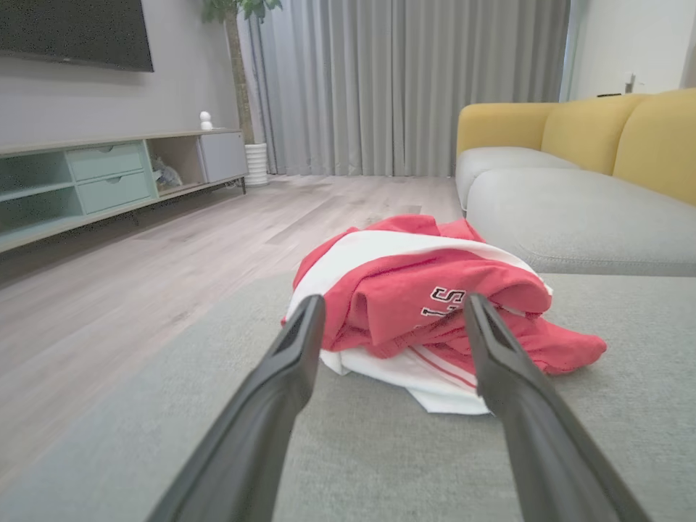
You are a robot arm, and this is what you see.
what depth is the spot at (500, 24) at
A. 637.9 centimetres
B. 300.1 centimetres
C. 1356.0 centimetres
B
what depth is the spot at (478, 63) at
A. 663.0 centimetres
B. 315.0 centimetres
B
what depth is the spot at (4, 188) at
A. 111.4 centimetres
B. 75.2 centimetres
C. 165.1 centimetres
C
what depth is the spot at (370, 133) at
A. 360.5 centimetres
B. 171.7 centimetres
A
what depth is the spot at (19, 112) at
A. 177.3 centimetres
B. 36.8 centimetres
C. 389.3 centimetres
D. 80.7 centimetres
A
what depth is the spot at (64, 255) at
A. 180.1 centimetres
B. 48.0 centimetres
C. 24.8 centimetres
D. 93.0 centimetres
A
